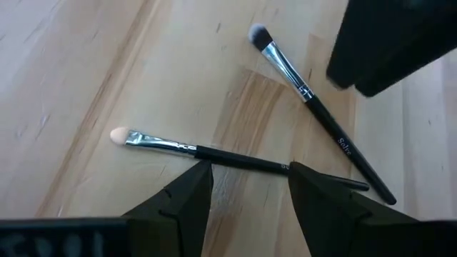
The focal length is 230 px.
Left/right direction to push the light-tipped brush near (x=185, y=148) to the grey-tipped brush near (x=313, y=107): right.
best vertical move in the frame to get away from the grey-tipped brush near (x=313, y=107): down
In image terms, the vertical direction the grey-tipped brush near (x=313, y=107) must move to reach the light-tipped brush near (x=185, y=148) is down.
